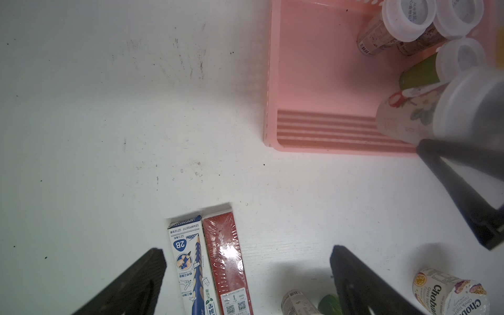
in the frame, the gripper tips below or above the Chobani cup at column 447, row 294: above
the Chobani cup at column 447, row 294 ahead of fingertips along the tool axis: 10 centimeters
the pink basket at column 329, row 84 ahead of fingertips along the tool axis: 26 centimeters
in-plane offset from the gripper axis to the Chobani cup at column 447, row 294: 32 centimeters to the right / 23 centimeters down
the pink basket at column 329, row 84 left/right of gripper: right
